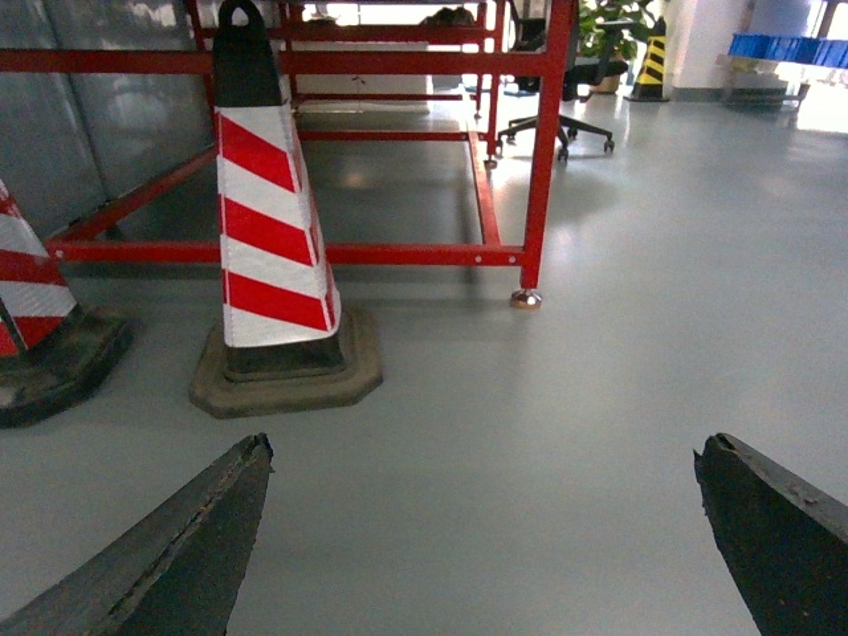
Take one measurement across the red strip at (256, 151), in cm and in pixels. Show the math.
Actual span ≈ 5.5 cm
Endpoints: (247, 169), (263, 140)
Span in pixels = √((263 - 247)² + (169 - 140)²) = 33 px
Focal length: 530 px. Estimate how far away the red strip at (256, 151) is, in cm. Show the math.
Depth = focal length · actual span / span in pixels = 530 · 5.5 / 33 = 88.3 cm
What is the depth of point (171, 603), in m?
0.073
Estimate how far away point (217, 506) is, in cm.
8.3
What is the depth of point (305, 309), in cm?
100.0
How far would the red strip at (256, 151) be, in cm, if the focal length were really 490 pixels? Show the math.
Depth = focal length · actual span / span in pixels = 490 · 5.5 / 33 = 81.7 cm
